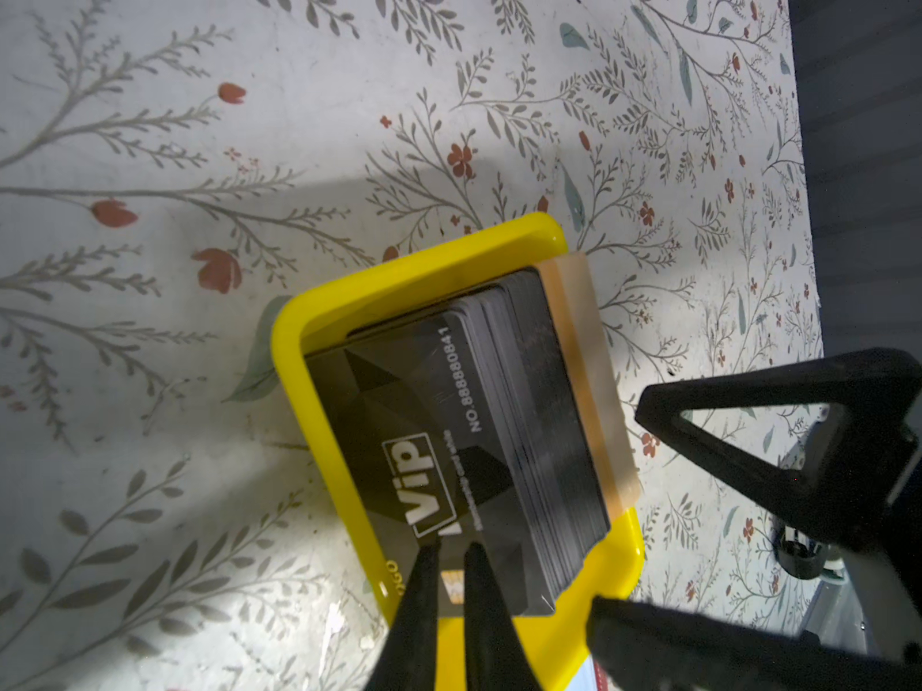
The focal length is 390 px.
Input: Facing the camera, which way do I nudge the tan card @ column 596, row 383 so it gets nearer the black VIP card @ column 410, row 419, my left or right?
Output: right
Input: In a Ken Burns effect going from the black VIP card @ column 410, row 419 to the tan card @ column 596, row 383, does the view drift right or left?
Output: right
